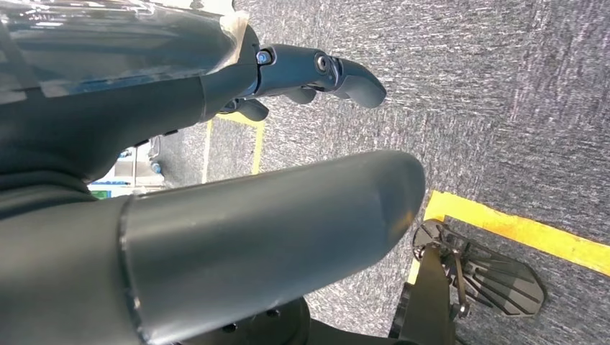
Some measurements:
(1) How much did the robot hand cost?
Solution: Can't tell from the photo.
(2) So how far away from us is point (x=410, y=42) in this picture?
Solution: Somewhere near 455 millimetres.
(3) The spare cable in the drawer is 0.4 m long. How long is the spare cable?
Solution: 0.4 m
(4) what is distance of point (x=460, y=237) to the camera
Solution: The depth is 383 millimetres.
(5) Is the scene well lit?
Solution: Yes, the scene is brightly lit, with some overexposed areas in the background.
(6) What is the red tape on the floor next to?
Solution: The tape on the floor is yellow, not red, and it's next to a black robot foot.
